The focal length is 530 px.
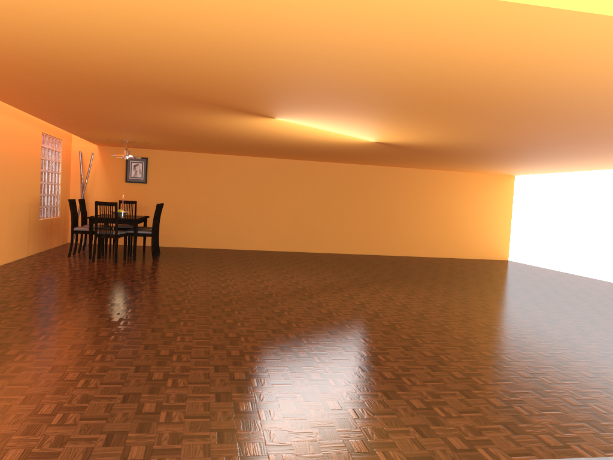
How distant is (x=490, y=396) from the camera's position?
274 cm

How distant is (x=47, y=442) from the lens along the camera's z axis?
6.47 feet

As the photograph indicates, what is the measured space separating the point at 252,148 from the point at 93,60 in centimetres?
503

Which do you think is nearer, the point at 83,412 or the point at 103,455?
the point at 103,455

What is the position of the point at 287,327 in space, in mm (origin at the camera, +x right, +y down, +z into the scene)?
(-142, 731, 3990)

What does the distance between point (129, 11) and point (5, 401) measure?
70.0 inches

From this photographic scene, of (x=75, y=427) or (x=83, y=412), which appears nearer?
(x=75, y=427)

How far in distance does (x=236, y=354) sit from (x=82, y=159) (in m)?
7.18

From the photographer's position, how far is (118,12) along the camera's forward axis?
7.49 ft

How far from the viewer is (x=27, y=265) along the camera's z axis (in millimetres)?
6377

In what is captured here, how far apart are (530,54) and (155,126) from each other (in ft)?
14.8

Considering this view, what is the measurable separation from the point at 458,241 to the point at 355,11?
8985mm

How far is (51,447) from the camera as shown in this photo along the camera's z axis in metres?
1.94

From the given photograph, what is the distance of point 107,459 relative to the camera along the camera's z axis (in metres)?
1.87

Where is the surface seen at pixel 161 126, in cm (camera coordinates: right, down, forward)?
(-165, -118, 605)

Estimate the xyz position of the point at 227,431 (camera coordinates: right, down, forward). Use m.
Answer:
(-0.32, 0.82, 2.16)

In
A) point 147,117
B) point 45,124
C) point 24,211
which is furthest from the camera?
point 45,124

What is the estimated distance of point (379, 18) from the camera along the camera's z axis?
7.13ft

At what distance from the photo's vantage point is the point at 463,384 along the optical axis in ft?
9.56

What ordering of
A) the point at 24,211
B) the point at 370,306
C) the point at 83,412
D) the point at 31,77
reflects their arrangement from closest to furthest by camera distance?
the point at 83,412
the point at 31,77
the point at 370,306
the point at 24,211

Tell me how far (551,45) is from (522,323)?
2873 mm

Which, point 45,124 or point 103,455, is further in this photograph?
point 45,124

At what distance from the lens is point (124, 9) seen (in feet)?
7.35
